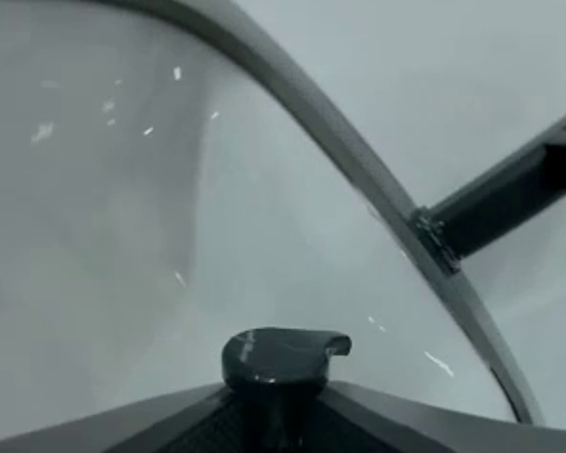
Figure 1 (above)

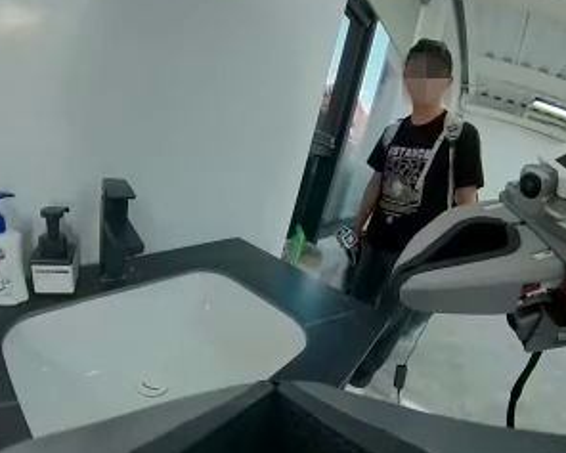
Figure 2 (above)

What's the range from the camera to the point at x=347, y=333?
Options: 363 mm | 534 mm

534 mm

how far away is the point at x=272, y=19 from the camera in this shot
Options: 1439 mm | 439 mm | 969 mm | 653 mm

653 mm

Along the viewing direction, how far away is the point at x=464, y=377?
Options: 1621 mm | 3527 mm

1621 mm

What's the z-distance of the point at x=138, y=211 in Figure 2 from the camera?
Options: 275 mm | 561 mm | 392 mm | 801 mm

561 mm

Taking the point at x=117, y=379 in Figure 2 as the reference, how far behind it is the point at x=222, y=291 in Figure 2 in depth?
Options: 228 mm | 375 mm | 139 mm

228 mm

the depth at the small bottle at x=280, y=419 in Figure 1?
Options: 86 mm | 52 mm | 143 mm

86 mm

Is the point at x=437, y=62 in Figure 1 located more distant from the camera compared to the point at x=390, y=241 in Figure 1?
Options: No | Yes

Yes

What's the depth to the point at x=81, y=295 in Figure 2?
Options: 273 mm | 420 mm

420 mm

